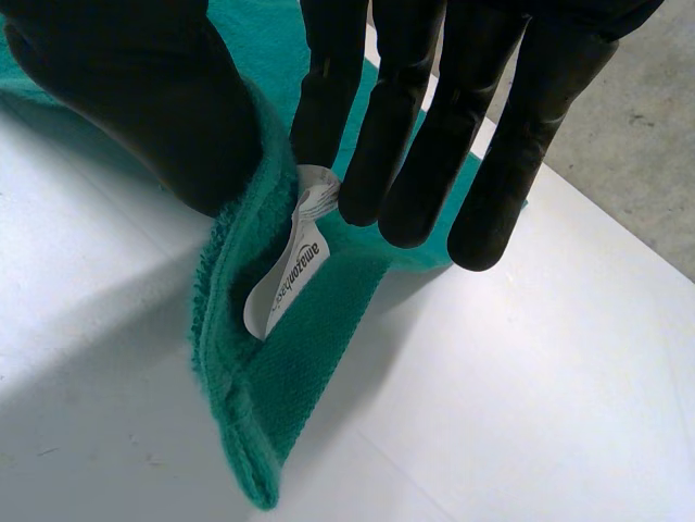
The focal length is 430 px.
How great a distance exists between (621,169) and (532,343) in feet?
1.38

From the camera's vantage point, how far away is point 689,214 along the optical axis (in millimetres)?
535

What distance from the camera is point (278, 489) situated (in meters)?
0.14

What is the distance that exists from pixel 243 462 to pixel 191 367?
1.36 inches

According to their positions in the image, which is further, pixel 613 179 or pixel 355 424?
pixel 613 179

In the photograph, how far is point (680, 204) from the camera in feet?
1.76

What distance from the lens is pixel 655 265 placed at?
51.4 cm

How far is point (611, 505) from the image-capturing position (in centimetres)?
20.1

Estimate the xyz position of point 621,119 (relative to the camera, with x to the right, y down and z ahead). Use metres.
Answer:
(0.346, -0.172, 0.527)

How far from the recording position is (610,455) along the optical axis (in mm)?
223

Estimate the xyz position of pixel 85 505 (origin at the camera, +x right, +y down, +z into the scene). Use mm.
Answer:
(-69, 66, 113)

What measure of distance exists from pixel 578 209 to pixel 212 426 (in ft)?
1.68

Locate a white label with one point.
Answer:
(288,272)

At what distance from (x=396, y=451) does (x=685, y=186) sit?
1.852ft

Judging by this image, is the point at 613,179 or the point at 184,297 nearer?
the point at 184,297

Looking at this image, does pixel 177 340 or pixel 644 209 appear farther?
pixel 644 209

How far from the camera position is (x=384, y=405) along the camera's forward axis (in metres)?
0.17

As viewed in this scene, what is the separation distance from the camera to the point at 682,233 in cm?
54.6
